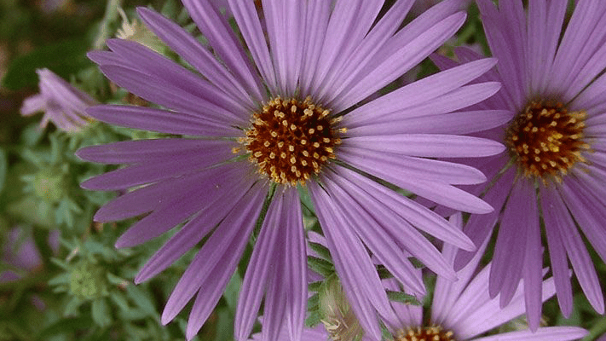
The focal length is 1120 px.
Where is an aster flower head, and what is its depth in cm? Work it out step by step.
Position in the image: (293, 139)
Endpoints: (95, 217), (491, 60)
Size in pixels = √((491 − 95)² + (217 − 60)²) = 426 px
Actual size ≈ 3.8 cm
Depth = focal length × actual size / size in pixels = 1120 × 3.8 / 426 = 10.0 cm
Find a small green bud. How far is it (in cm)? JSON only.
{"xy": [339, 319], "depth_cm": 9.7}
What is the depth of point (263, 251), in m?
0.10
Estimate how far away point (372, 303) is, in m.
0.10
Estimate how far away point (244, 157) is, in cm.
10.7
